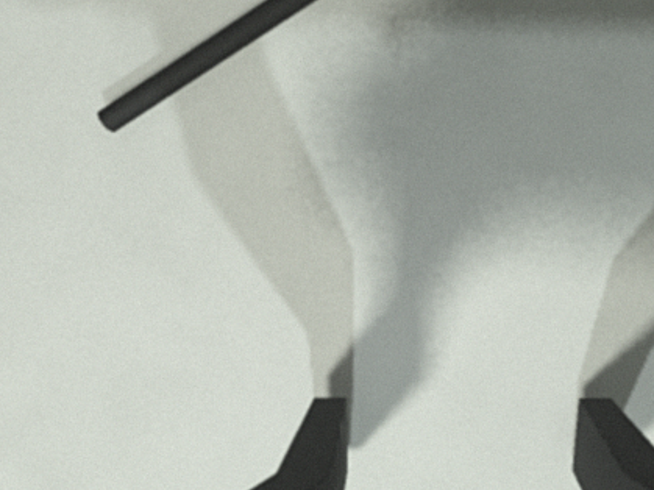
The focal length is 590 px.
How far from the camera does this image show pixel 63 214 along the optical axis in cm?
10.5

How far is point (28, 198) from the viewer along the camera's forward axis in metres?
0.105

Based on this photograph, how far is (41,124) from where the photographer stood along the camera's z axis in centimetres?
10.2

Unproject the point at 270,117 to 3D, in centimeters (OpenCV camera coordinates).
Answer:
(-0.8, -2.0, 9.6)

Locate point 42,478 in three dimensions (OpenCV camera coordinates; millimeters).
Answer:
(-53, 45, 118)

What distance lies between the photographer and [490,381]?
0.099 meters

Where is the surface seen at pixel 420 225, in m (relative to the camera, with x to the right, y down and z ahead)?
(0.016, -0.003, 0.095)

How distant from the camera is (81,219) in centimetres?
10.5

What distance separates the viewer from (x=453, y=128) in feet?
0.300

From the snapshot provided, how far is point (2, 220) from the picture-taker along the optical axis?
10.7 centimetres

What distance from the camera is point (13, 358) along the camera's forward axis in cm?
11.3

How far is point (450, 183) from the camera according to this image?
0.093m
